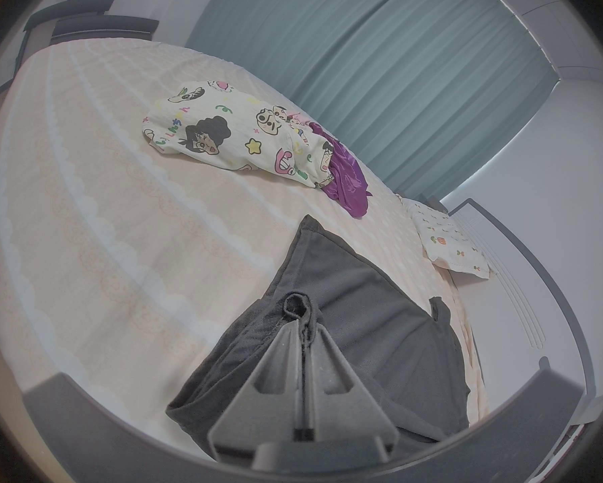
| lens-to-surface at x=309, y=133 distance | 10.9 inches |
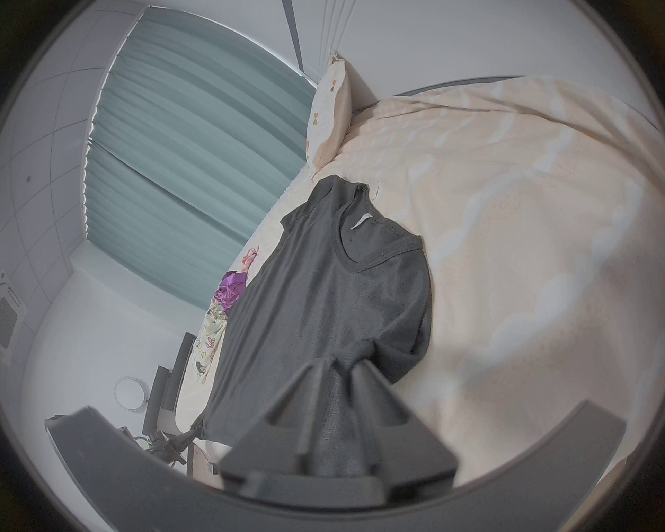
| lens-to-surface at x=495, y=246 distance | 3.2 inches |
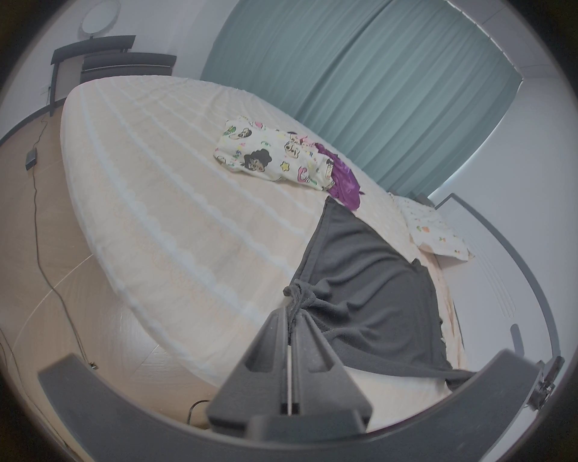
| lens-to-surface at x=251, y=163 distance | 11.6 inches |
